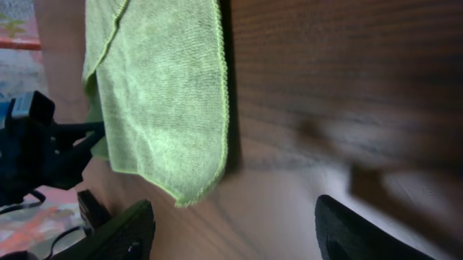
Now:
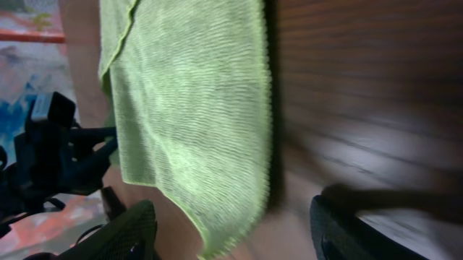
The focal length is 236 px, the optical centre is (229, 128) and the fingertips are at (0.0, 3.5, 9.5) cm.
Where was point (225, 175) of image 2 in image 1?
[197, 148]
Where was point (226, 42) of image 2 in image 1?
[197, 43]
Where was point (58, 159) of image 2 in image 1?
[41, 152]
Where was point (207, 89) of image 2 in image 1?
[183, 80]
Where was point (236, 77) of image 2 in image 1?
[204, 69]
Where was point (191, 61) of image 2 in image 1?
[169, 58]
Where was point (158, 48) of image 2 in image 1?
[141, 50]
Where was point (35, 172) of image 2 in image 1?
[20, 162]
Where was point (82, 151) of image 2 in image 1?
[63, 145]
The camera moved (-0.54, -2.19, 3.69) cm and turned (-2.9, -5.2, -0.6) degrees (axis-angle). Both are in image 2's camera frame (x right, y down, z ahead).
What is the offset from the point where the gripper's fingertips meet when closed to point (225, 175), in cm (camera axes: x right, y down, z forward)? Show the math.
Match in image 1: (197, 148)
Lens distortion: small
Without the rotation = (197, 148) rotated by (2.9, 5.2, 0.6) degrees = (219, 136)
Shift in y = 136 - 175 = -39 px
Pixels from centre = 136 - 128 = 8 px
Depth = (focal length * move down - pixels from centre * move ahead) / shift = (236 * (-2.19) - 8 * 3.69) / (-39) = (-516.84 - 29.52) / (-39) = -546.36 / (-39) = 14.0 cm
Right of the camera = (x - centre x) * depth / focal length = (225 - 229) * 14.0 / 236 = -0.2 cm
Down from the camera = (y - centre y) * depth / focal length = (175 - 128) * 14.0 / 236 = 2.8 cm
Offset = (right, down, depth) - fingertips = (-0.2, 2.8, 14.0) - (0.0, 3.5, 9.5) = (-0.2, -0.7, 4.5) cm
Is that point where the fingertips would close? no
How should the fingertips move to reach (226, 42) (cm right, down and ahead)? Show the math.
Match in image 1: (197, 43)
Lens distortion: small, but there's too little parallax to triangulate reliably
Depth ~ 11.7 cm
Right of the camera = (x - centre x) * depth / focal length = (226 - 229) * 11.7 / 236 = -0.1 cm
Down from the camera = (y - centre y) * depth / focal length = (42 - 128) * 11.7 / 236 = -4.3 cm
Offset = (right, down, depth) - fingertips = (-0.1, -4.3, 11.7) - (0.0, 3.5, 9.5) = (-0.1, -7.8, 2.2) cm
Is that point where the fingertips would close? no
